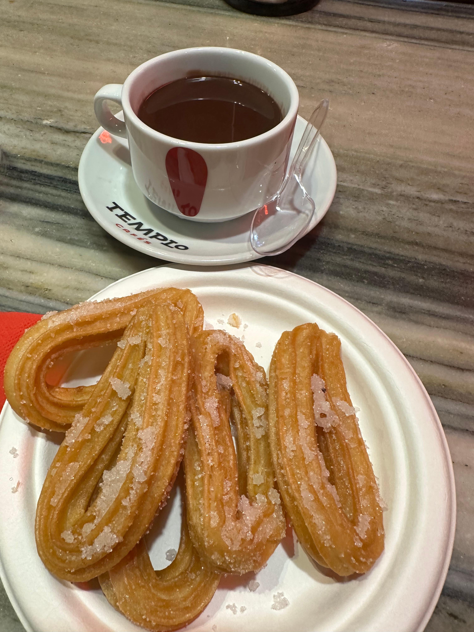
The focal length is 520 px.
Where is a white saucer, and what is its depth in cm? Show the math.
Location: (183, 232)
Endpoints: (84, 201), (325, 211)
Size in pixels = sqrt((325 - 84)^2 + (211 - 201)^2) = 241 px
True size: about 14.1 cm
Depth = focal length * true size / size in pixels = 520 * 14.1 / 241 = 30.4 cm
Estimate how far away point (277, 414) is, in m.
0.23
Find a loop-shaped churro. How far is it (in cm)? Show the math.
Location: (111, 470)
Endpoints: (66, 578), (177, 309)
Size in pixels = sqrt((177 - 66)^2 + (578 - 309)^2) = 291 px
True size: about 12.3 cm
Depth = focal length * true size / size in pixels = 520 * 12.3 / 291 = 22.0 cm
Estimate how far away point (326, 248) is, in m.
0.33
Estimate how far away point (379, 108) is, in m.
0.42
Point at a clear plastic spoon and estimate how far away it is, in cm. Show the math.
Location: (288, 198)
Endpoints: (267, 254), (326, 98)
Size in pixels = sqrt((326 - 267)^2 + (254 - 98)^2) = 167 px
True size: about 9.9 cm
Depth = focal length * true size / size in pixels = 520 * 9.9 / 167 = 30.8 cm
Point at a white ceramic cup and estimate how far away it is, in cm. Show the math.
Location: (204, 164)
Endpoints: (98, 91), (284, 173)
Size in pixels = sqrt((284 - 98)^2 + (173 - 91)^2) = 203 px
True size: about 10.7 cm
Depth = focal length * true size / size in pixels = 520 * 10.7 / 203 = 27.4 cm
